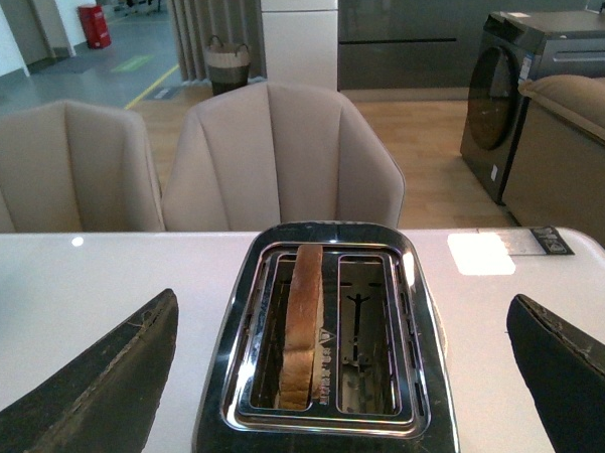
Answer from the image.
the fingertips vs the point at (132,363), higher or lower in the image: higher
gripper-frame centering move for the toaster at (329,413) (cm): right: 0.4, down: 14.2
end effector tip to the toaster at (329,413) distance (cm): 15.6
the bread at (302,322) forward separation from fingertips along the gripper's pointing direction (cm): 10.2
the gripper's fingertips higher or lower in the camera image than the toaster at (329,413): higher
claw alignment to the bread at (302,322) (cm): left: 1.2, down: 10.8
